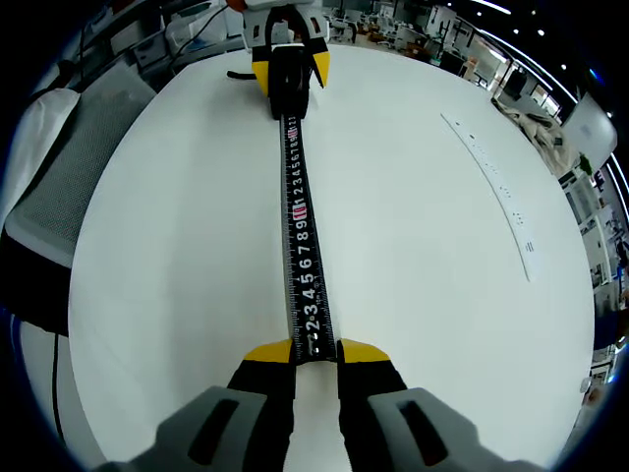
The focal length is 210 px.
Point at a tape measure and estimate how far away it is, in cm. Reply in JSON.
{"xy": [313, 336], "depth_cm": 11.5}
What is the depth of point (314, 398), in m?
0.111
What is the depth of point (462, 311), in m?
0.139
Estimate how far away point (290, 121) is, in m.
0.202
